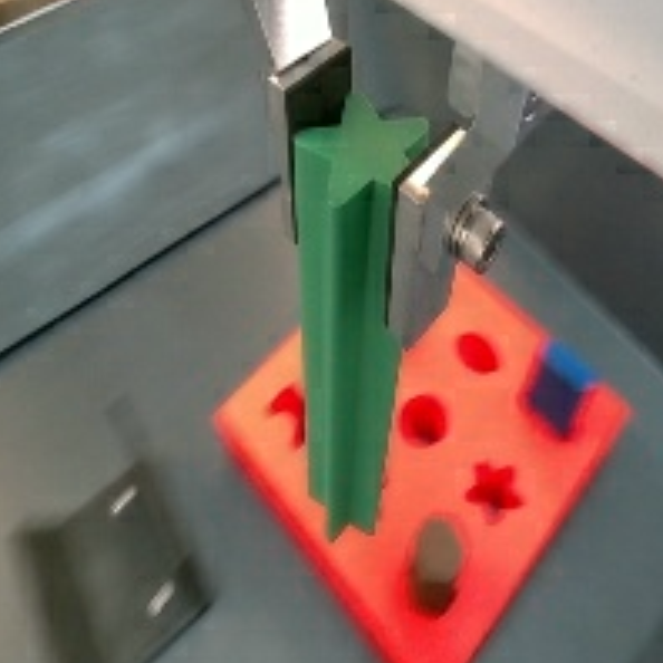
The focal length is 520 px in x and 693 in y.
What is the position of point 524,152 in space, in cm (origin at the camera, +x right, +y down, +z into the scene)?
(18.9, -13.2, 51.6)

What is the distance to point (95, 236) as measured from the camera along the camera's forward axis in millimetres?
547

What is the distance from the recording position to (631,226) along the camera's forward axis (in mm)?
446

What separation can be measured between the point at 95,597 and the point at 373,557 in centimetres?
21.9

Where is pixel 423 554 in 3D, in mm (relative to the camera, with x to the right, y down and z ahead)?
(55, 99, 305)

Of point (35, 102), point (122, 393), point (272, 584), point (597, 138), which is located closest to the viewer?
point (272, 584)

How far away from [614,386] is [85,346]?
505 millimetres

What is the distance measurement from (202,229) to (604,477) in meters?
0.443

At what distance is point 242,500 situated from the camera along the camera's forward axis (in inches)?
17.11

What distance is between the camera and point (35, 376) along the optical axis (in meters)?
0.509

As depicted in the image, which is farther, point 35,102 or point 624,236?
point 35,102

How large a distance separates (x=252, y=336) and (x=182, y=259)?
0.390 ft

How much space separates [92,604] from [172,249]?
29.1 centimetres

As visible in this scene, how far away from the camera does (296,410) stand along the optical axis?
42.6 centimetres

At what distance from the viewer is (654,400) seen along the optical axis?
455 mm

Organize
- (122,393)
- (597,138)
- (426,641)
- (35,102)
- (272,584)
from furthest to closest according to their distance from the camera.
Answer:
(35,102) → (122,393) → (597,138) → (272,584) → (426,641)

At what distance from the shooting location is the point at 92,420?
0.481 m

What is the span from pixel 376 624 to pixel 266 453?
12.6 centimetres

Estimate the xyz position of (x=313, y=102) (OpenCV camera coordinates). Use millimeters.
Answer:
(-5, -45, 139)

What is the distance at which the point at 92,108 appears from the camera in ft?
1.787

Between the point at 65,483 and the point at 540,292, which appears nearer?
the point at 65,483

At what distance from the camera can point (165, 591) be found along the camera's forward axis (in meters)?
0.396
